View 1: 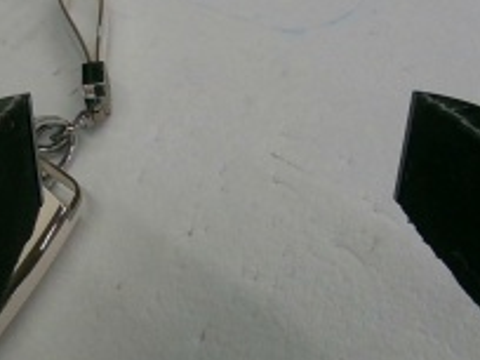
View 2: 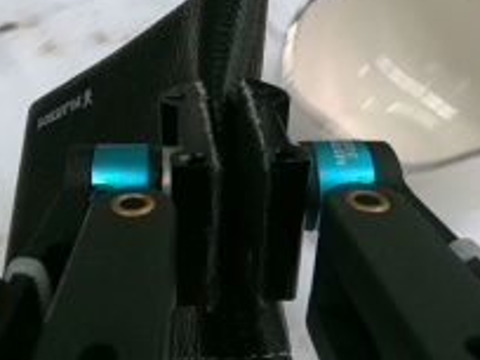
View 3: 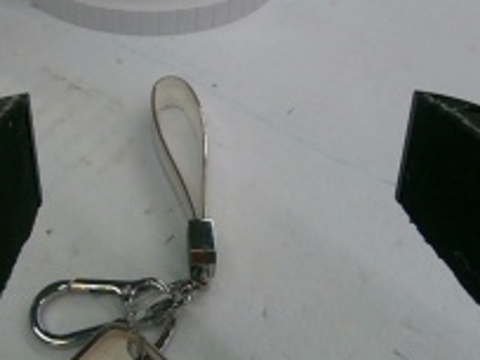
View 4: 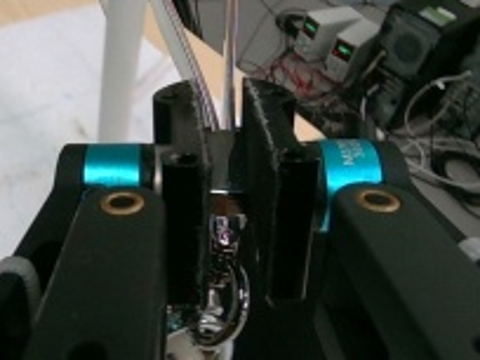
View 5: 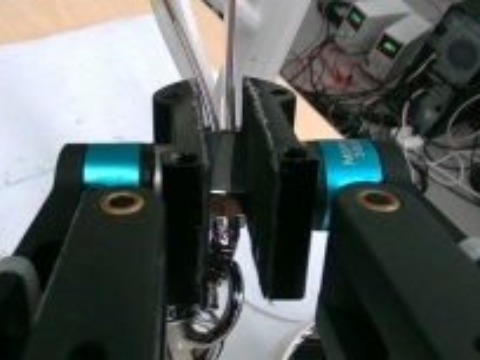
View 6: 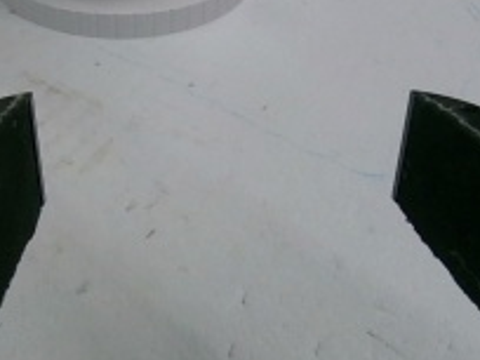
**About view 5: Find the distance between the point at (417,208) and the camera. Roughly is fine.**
Roughly 8 cm from the viewpoint.

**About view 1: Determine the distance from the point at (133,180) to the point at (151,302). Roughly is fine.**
5 cm or so.

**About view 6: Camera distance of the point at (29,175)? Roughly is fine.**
I'd say 10 cm.

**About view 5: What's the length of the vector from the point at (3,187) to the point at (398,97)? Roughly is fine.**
It's about 136 cm.

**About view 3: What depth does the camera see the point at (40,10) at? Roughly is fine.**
Somewhere near 26 cm.

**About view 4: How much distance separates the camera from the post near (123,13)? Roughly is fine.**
Roughly 26 cm from the viewpoint.

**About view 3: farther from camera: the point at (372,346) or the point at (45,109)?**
I think the point at (45,109).

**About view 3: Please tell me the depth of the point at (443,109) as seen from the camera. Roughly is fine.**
Around 10 cm.

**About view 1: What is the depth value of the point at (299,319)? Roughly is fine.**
The point at (299,319) sits about 15 cm away.

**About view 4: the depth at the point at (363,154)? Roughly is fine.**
9 cm.

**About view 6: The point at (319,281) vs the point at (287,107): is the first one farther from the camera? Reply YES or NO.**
NO

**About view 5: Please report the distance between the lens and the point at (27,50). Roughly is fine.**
Close to 39 cm.

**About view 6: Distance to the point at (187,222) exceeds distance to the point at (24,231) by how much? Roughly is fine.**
Estimated 10 cm.

